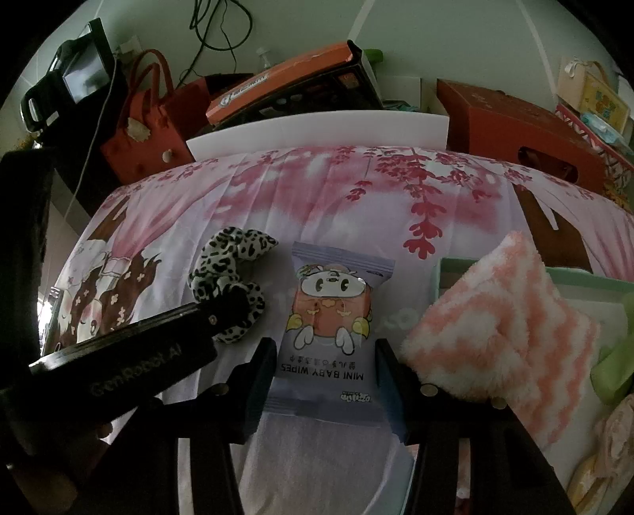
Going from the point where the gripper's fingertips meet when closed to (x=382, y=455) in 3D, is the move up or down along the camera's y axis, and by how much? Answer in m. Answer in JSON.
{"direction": "down", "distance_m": 0.053}

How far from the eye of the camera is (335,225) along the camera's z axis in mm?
188

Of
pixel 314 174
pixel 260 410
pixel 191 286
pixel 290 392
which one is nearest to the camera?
pixel 260 410

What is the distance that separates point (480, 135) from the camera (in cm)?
24.7

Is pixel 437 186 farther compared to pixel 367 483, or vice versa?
pixel 437 186

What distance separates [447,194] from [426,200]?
2.5 cm

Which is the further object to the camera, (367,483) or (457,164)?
(457,164)

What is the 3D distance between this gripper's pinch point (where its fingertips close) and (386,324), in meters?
0.040

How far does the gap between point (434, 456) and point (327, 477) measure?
78mm

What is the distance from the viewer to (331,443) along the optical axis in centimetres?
10.5

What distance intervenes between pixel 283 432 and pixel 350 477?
0.143 ft

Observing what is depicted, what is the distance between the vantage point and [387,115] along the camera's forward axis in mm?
239

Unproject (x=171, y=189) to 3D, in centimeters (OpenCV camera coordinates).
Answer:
(-21.7, -13.1, 28.7)

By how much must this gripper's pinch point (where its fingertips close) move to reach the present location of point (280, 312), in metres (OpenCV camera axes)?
(-0.027, -0.015, 0.025)

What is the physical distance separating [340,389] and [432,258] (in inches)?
4.32

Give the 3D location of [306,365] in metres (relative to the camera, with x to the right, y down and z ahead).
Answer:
(-0.007, 0.040, 0.108)

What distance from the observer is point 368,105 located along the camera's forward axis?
11.53 inches

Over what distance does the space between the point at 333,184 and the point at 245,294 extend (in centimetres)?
14.0

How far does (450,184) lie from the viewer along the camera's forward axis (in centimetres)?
19.7

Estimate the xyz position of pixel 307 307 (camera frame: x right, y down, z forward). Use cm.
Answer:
(-0.7, 1.4, 12.0)

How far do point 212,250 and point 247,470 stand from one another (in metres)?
0.133

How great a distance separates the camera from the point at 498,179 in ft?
0.637

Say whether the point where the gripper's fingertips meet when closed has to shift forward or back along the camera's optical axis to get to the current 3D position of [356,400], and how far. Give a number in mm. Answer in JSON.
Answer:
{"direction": "back", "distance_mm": 29}

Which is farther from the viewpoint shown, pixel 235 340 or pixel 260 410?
pixel 235 340

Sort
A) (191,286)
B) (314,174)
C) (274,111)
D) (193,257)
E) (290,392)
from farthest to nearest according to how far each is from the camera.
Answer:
(274,111), (314,174), (193,257), (191,286), (290,392)

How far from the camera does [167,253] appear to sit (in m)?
0.208

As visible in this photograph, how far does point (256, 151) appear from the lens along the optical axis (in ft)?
1.028
